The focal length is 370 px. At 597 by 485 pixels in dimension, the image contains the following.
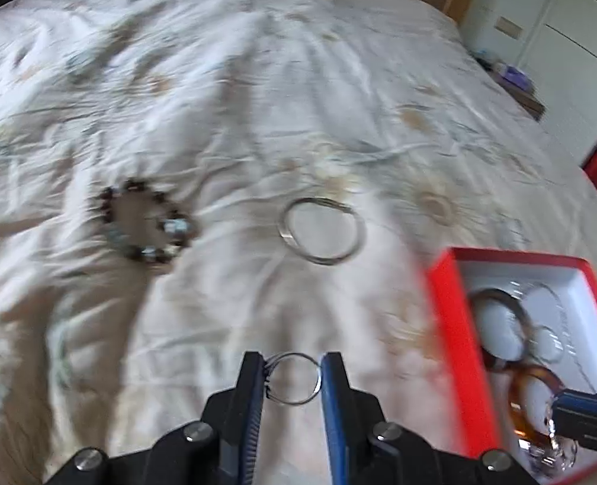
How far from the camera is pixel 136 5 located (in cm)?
65.7

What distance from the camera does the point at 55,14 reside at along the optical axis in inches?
22.47

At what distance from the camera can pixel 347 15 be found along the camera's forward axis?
0.931m

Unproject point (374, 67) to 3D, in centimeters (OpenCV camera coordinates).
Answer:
(14.2, -33.3, 62.3)

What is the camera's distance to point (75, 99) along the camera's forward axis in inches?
13.26

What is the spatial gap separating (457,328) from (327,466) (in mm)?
138

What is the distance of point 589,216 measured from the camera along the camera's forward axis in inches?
18.73

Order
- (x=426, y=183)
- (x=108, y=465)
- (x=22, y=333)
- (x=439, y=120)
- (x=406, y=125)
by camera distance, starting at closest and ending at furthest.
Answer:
(x=108, y=465) < (x=22, y=333) < (x=426, y=183) < (x=406, y=125) < (x=439, y=120)

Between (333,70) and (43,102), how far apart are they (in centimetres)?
43.4

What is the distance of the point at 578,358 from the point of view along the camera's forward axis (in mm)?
277

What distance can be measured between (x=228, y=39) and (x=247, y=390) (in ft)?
1.934

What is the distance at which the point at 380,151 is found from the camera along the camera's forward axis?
0.411 metres

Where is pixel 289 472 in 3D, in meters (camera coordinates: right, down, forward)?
(-0.005, 0.131, 0.179)

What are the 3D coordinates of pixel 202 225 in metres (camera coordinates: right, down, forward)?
(-0.074, -0.013, 0.272)

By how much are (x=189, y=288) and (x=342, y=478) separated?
0.193 metres

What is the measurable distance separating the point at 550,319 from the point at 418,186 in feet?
0.666

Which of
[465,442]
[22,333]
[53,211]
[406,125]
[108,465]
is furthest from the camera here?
[406,125]

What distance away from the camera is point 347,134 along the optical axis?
0.418m

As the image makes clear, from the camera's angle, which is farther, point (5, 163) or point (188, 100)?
point (188, 100)

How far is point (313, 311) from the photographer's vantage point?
0.838ft

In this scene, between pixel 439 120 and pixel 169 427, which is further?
pixel 439 120

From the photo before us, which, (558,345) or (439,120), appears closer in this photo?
(558,345)

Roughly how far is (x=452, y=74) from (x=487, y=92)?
11.1 cm
